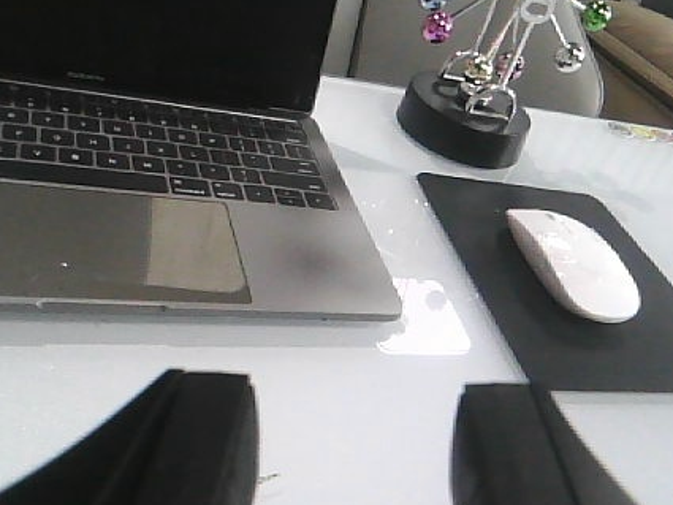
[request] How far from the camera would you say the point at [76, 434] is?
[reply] About 12.0 in.
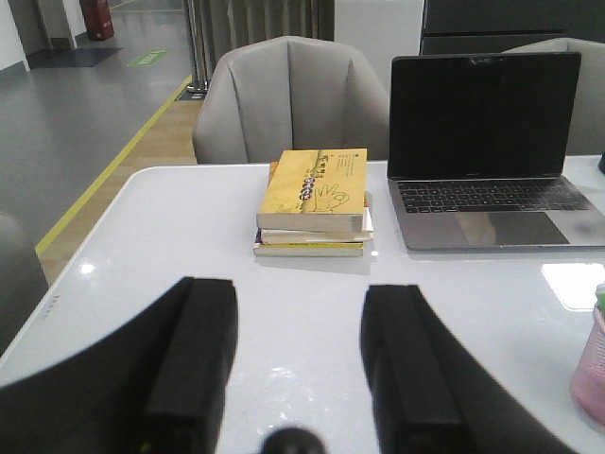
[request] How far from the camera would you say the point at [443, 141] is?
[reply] About 31.2 in.
